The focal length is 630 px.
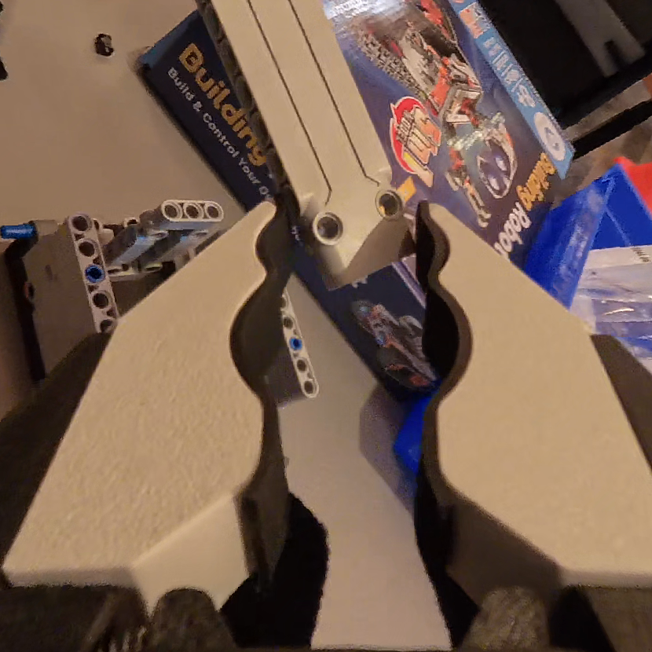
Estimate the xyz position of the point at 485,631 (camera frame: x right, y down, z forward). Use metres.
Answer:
(0.015, 0.027, 0.060)

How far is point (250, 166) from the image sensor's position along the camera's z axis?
31.0cm

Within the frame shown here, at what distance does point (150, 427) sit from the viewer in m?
0.080

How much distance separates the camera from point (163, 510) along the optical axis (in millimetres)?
71

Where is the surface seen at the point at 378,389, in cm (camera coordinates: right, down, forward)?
(3.0, 3.2, 35.7)

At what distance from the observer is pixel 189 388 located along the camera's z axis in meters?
0.085

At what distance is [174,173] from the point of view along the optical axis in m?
0.309

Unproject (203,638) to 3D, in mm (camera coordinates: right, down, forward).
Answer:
(-11, 27, 60)

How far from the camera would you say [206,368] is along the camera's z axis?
89 millimetres

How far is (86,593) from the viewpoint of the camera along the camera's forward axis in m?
0.065

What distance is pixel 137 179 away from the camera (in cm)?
29.3

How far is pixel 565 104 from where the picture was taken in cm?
130.8
